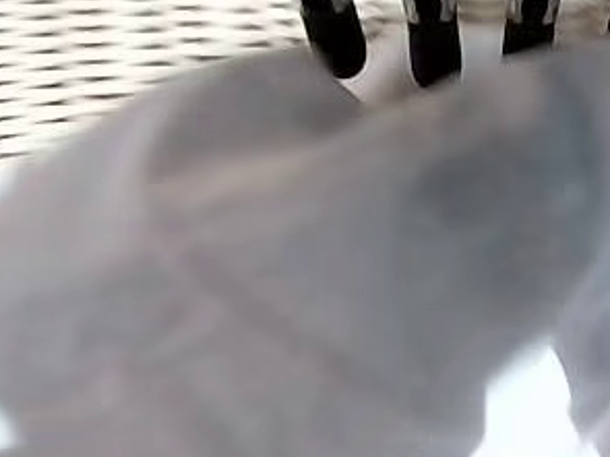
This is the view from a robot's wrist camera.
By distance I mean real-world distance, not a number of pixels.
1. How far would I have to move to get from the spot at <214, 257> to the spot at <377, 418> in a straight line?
0.059 m
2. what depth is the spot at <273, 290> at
0.171 m
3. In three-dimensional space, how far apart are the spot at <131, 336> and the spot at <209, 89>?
0.072 m
